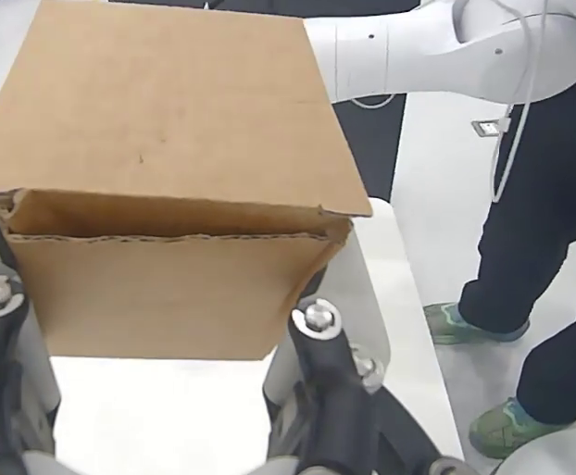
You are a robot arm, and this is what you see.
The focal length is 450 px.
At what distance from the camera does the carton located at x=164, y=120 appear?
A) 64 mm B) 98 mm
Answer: B)
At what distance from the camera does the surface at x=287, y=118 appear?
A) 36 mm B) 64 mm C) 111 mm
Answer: C)
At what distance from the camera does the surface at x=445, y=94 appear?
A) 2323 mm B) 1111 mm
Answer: A)
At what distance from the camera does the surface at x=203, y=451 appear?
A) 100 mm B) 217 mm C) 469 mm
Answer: C)
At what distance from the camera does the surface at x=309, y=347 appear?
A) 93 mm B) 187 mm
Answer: A)
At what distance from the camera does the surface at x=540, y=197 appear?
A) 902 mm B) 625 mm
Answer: A)
